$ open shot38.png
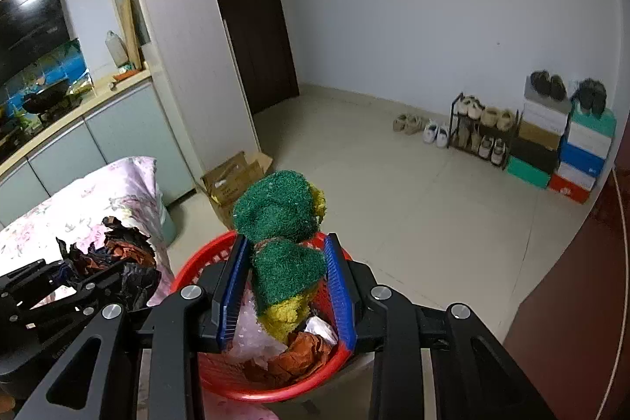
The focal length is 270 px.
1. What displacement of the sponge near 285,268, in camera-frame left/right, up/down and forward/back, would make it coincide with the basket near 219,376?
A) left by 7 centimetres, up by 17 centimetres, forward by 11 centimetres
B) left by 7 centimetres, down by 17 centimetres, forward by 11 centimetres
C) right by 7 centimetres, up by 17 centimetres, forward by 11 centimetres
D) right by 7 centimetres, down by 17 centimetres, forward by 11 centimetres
B
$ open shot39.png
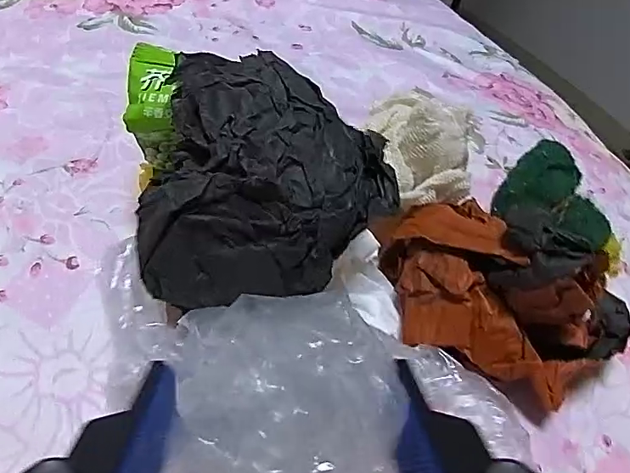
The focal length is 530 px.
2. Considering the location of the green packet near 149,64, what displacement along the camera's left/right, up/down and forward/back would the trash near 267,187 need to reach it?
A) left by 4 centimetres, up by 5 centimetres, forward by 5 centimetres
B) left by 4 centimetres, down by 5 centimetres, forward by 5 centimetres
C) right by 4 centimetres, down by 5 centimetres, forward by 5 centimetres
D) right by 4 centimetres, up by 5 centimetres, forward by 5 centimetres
A
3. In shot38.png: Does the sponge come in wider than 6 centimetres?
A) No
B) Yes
A
